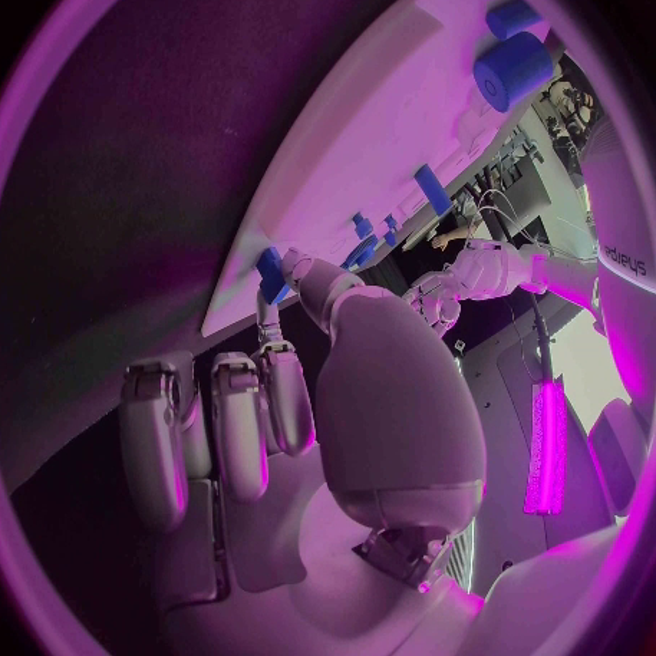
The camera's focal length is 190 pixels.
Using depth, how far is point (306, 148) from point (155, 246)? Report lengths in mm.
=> Roughly 72 millimetres
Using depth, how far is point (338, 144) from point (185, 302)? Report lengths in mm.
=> Roughly 115 millimetres
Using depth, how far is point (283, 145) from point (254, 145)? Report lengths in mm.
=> Roughly 13 millimetres
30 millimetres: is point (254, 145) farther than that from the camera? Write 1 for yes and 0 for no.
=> 1
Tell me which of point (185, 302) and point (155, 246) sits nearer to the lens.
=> Point (155, 246)
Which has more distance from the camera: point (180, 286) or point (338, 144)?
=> Point (180, 286)
